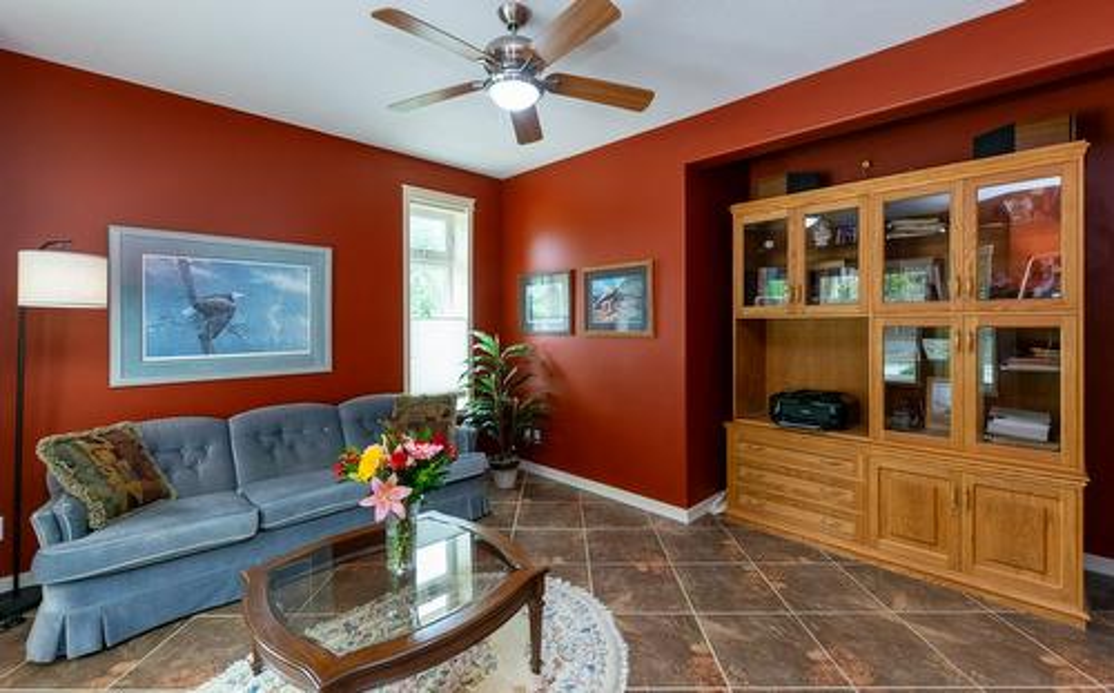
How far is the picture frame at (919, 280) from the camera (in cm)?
279.5
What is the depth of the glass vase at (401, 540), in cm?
198.6
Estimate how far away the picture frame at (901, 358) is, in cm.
285.4
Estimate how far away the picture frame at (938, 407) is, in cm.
277.0
